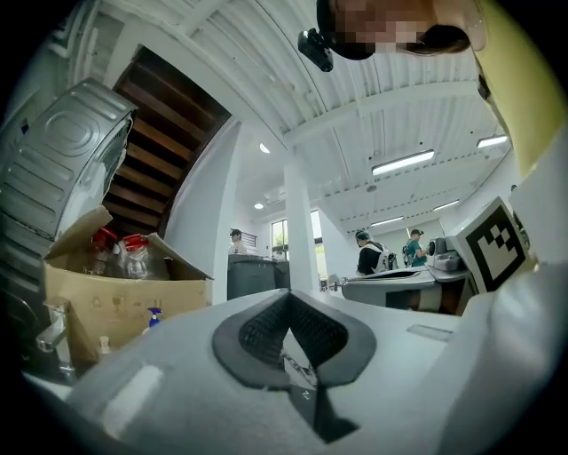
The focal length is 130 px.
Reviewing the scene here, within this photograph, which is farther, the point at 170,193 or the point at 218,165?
the point at 170,193

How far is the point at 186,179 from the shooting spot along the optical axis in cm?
169.6

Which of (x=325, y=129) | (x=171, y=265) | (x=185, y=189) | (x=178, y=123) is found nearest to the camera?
(x=171, y=265)

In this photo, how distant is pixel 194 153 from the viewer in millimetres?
1283

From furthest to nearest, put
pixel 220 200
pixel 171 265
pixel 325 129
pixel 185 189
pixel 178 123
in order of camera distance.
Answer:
pixel 185 189 → pixel 325 129 → pixel 178 123 → pixel 220 200 → pixel 171 265

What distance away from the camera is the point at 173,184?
1.371 metres

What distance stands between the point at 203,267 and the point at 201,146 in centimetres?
134.8

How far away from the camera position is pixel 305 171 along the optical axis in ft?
6.625

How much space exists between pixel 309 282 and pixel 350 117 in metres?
1.849

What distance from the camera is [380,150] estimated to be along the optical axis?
5.914 ft

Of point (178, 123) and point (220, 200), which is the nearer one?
point (220, 200)

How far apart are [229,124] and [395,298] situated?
2.143 m

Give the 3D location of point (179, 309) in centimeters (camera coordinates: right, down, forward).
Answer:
(-32.5, 25.6, 30.4)

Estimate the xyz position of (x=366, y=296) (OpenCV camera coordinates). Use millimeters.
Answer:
(84, 75, 120)

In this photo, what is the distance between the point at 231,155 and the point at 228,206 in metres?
0.497

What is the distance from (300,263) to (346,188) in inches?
91.07

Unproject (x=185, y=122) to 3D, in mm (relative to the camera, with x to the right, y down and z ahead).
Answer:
(-1086, -1112, 1013)

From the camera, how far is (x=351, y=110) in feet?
3.700

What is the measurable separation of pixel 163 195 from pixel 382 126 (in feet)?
10.189

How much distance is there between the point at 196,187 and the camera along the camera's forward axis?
1.294 meters

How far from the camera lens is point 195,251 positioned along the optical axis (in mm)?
854

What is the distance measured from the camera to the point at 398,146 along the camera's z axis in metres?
1.654
